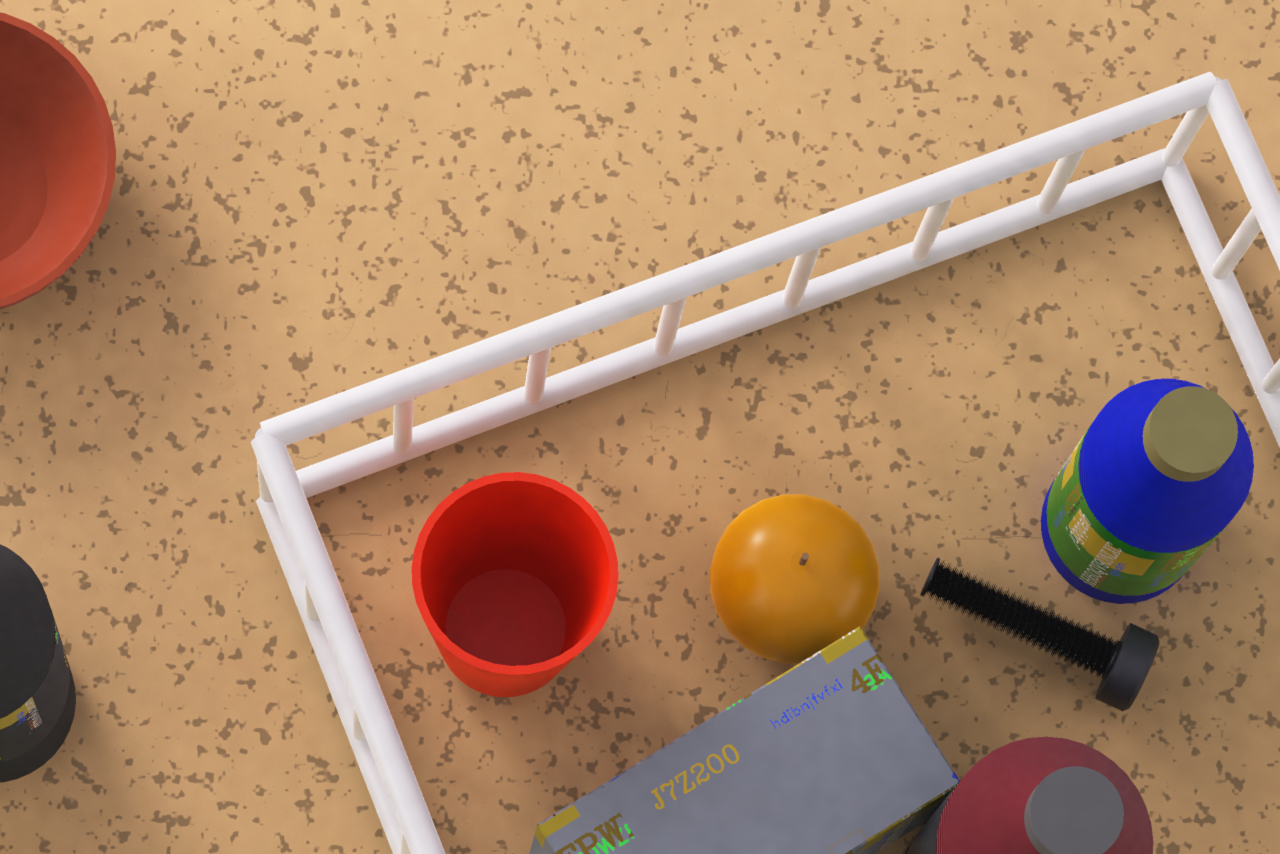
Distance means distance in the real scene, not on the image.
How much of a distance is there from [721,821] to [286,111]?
0.325 m

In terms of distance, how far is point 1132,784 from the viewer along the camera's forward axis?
1.467m

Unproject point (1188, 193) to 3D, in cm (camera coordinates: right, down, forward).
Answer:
(20.4, -8.7, 164.9)

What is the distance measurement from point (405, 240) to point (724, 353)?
12.5 centimetres

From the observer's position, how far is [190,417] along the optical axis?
1616 mm

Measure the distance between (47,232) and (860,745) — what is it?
35.7 cm

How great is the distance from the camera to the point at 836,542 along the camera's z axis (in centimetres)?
156.6

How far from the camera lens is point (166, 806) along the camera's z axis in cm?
158.1

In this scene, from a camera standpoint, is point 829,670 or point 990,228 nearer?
point 829,670

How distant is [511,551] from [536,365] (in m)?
0.072

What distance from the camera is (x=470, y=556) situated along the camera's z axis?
5.181 ft

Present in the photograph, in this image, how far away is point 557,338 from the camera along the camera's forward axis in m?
1.529

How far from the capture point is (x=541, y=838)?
1525 mm

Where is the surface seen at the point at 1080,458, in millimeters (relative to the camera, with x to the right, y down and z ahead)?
(153, 11, 1540)

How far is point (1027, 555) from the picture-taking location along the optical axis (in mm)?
1624

